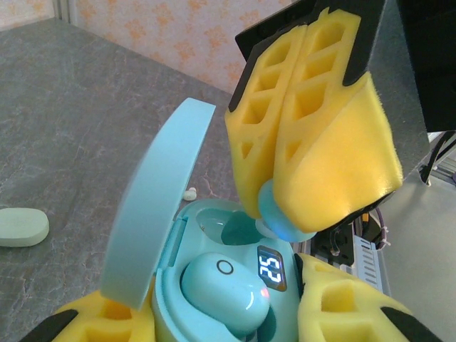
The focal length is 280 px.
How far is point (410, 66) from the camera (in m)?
0.082
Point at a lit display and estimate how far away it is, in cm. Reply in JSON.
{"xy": [271, 268], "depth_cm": 8.3}
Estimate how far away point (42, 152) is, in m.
0.412
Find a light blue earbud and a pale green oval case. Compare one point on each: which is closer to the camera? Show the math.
Light blue earbud: pixel (282, 228), depth ~ 7.4 cm
Pale green oval case: pixel (21, 226), depth ~ 30.6 cm
Compare the depths: 7.4 < 30.6
Closer to the camera: light blue earbud
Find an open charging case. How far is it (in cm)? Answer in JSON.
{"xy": [178, 274], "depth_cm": 7.1}
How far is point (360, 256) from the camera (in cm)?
45.7
